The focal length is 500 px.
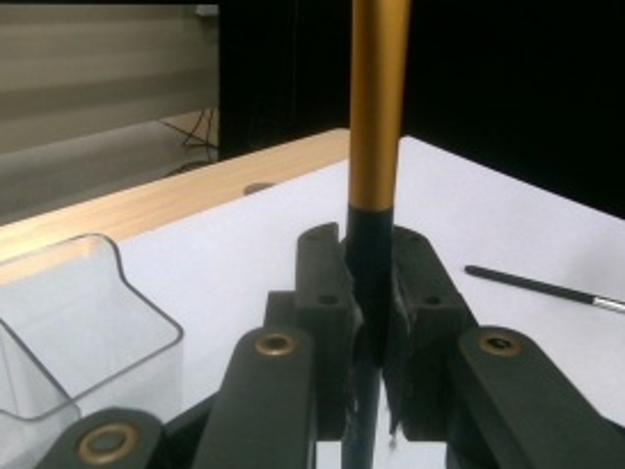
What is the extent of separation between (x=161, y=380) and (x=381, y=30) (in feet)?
0.501

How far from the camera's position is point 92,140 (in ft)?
6.511

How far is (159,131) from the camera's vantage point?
216.0 centimetres

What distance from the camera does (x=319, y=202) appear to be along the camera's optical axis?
1.552 feet

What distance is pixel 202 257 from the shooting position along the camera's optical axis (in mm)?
370

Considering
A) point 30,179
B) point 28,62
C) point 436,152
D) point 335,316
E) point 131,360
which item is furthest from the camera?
point 30,179

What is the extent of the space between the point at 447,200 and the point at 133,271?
1.064 ft

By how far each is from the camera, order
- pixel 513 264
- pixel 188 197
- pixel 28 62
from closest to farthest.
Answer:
pixel 513 264 < pixel 188 197 < pixel 28 62

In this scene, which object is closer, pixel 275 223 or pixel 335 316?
pixel 335 316

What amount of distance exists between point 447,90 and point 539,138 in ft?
0.821

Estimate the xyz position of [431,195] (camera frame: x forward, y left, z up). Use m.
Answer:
(0.522, -0.125, 0.041)

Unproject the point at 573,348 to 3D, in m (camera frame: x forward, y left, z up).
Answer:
(0.345, -0.182, -0.080)

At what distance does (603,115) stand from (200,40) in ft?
4.379

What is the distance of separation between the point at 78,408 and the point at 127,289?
0.180ft

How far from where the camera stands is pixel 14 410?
0.206 meters

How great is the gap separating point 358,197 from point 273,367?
34mm

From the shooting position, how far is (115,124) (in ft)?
5.394

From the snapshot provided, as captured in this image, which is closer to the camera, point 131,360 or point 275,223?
point 131,360

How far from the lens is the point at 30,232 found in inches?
15.78

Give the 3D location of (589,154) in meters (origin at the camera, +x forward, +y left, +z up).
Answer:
(1.051, -0.589, 0.171)

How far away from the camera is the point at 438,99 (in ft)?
4.078

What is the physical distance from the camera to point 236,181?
53.1 cm

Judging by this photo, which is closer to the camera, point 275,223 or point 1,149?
point 275,223
